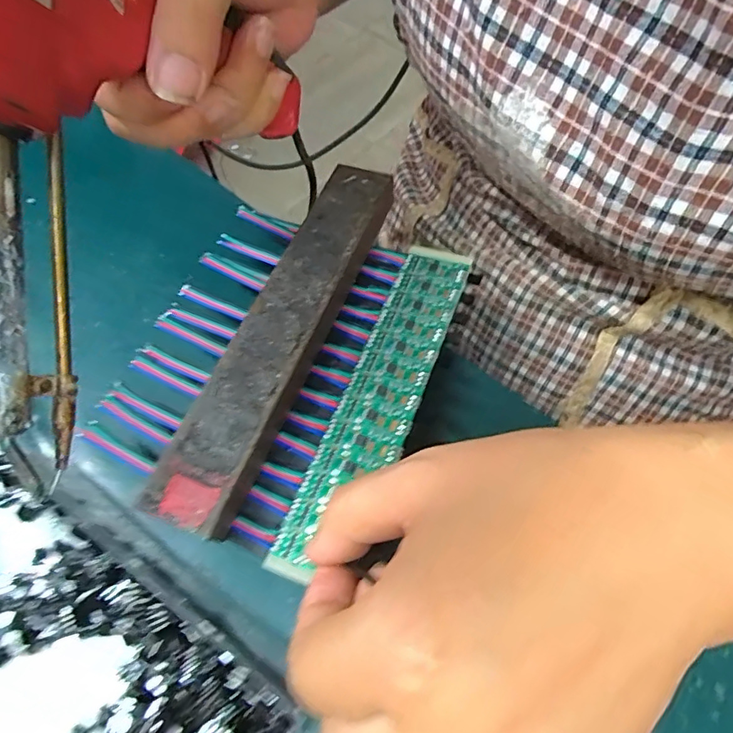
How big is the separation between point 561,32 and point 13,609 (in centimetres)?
29.1

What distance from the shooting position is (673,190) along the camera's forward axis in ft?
0.515

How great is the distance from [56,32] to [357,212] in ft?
0.440

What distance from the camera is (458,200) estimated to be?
11.94 inches

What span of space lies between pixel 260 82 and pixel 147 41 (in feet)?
0.173

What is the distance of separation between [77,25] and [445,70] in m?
0.134

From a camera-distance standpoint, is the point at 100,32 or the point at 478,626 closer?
the point at 478,626

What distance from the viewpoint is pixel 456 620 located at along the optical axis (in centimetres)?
10.8

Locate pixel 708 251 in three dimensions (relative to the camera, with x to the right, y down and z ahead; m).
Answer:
(0.113, -0.038, 0.165)

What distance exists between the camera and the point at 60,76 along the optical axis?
14.1 cm

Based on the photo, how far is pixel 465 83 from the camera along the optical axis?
0.200 metres

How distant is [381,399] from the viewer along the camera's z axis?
21.5 cm

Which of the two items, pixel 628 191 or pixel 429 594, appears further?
pixel 628 191

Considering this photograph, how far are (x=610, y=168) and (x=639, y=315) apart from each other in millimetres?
99

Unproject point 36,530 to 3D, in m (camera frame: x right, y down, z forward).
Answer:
(-0.145, 0.072, 0.220)

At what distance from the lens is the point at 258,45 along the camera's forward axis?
0.200m

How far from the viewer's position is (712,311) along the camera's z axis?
0.756 ft

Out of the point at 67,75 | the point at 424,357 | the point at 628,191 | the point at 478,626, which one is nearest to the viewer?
the point at 478,626

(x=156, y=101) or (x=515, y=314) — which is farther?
(x=515, y=314)

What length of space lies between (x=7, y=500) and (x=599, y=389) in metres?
0.293

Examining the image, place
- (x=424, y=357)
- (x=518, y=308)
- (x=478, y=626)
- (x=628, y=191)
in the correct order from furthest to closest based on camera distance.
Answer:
1. (x=518, y=308)
2. (x=424, y=357)
3. (x=628, y=191)
4. (x=478, y=626)

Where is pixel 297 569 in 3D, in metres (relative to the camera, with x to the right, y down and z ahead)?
(-0.025, 0.075, 0.183)

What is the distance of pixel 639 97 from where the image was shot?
15.4 cm
